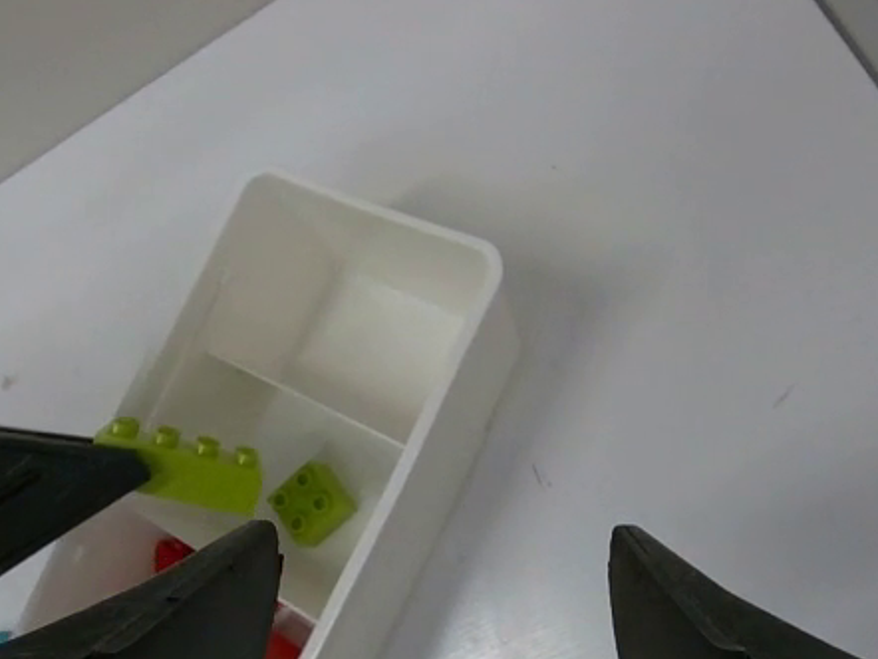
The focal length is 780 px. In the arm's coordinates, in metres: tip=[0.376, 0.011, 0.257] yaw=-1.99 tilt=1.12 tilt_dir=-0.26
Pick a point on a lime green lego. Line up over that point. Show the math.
Lime green lego: at (314, 503)
Spot straight below the gripper: (620, 588)
Offset right in the image: about -0.148 m
Offset up in the image: about 0.042 m
Image right, in the arm's axes = (cos(yaw), sin(yaw)) = (cos(-1.99), sin(-1.99)) = (-0.407, -0.913)
Image up, in the arm's axes = (-sin(yaw), cos(yaw)) = (0.913, -0.407)
Move = offset right * image right + offset up * image up = -0.148 * (-0.407, -0.913) + 0.042 * (0.913, -0.407) = (0.099, 0.118) m
New position = tip + move = (0.376, 0.011) + (0.099, 0.118) = (0.475, 0.129) m
Distance to move = sqrt(0.099^2 + 0.118^2) = 0.154 m
Lined up to begin with (within 0.02 m)? 0.154 >= 0.02, so no
